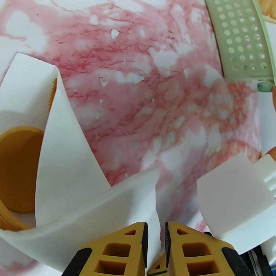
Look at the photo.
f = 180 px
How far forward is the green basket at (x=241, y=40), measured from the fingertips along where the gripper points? 18.9 cm.
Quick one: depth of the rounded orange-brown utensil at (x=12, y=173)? 6.3 cm.
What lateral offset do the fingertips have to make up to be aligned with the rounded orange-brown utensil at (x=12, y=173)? 6.2 cm left.
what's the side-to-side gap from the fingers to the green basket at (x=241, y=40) 13.9 cm right.
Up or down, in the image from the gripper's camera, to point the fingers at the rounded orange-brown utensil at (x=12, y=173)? Up.
